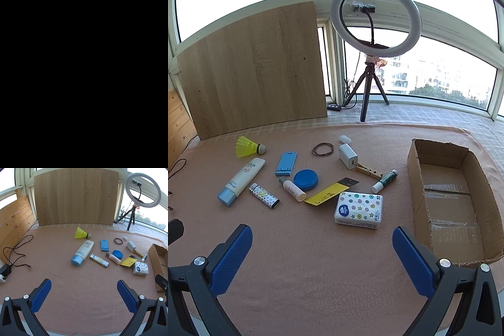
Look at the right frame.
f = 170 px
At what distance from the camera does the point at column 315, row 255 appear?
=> 23.4 centimetres
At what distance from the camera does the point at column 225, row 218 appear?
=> 28.0 centimetres
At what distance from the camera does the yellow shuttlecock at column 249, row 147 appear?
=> 39.5 centimetres
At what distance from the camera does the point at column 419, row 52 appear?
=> 50.5 centimetres
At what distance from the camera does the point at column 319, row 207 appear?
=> 29.8 centimetres
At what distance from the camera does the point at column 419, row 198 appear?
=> 25.4 centimetres
